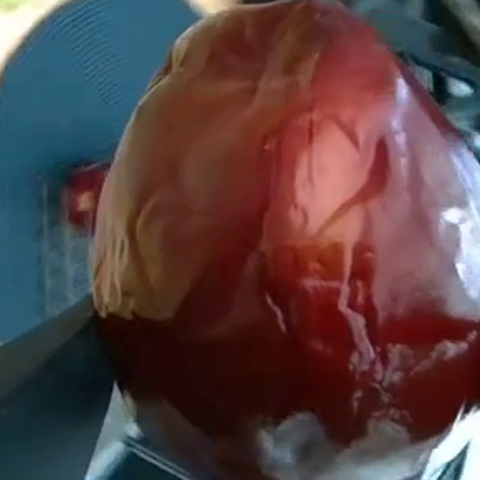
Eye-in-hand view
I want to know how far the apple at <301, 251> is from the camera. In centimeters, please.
Around 7.2 centimeters.
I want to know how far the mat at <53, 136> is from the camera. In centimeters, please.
Around 41.9 centimeters.
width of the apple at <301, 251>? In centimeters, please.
Around 7.2 centimeters.
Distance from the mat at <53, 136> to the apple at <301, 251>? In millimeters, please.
Around 389 millimeters.
